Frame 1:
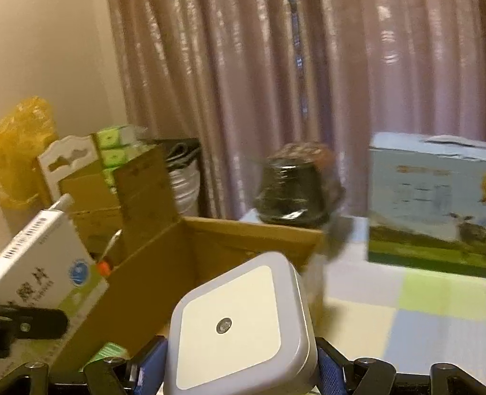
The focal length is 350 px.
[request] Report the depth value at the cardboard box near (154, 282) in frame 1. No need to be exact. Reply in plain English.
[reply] 18 in or so.
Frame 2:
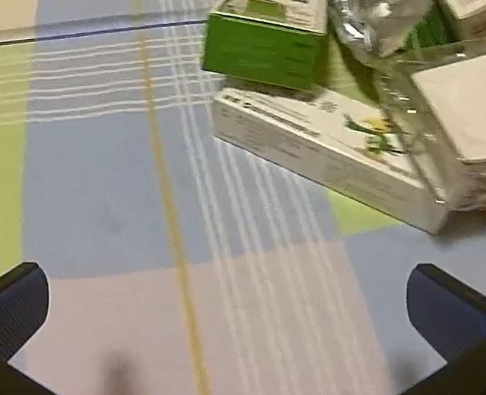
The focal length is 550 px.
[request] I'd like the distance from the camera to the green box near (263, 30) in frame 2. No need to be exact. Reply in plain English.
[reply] It's 10 in away.
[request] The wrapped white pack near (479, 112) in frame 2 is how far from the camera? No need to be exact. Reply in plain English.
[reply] 9 in.
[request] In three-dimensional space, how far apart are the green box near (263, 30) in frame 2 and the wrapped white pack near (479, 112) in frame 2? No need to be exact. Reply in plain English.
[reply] Somewhere around 4 in.
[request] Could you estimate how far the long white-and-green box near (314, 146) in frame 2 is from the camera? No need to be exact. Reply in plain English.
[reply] Somewhere near 10 in.
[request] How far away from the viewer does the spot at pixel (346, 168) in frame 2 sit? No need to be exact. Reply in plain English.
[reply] The camera is 10 in from the spot at pixel (346, 168) in frame 2.
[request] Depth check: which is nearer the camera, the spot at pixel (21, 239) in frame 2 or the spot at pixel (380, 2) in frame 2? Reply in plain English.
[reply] The spot at pixel (21, 239) in frame 2 is closer.
